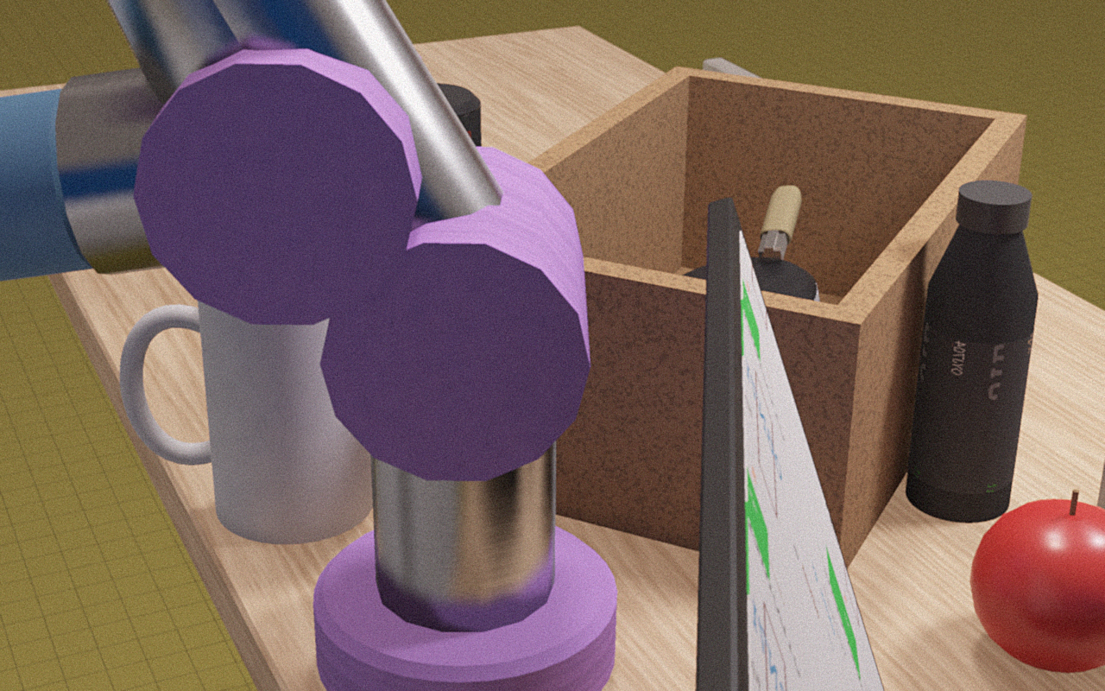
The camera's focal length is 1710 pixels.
In camera coordinates, the mug located at column 259, row 427 has a depth of 71.5 cm.
Relative to the camera, the bottle located at column 975, row 359 sits at a depth of 72.6 cm.
Looking through the camera, the plug located at column 779, row 223 is about 87.7 cm away.
